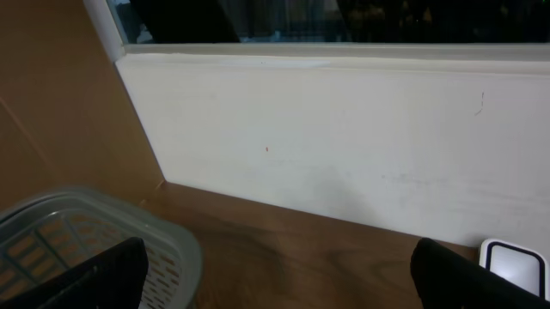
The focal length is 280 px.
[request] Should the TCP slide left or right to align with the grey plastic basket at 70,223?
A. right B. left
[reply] B
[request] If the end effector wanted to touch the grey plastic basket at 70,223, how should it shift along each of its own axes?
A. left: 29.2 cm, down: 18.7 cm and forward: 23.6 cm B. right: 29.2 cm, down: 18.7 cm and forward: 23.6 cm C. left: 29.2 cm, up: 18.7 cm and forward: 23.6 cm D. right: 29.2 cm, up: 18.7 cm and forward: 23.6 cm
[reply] A
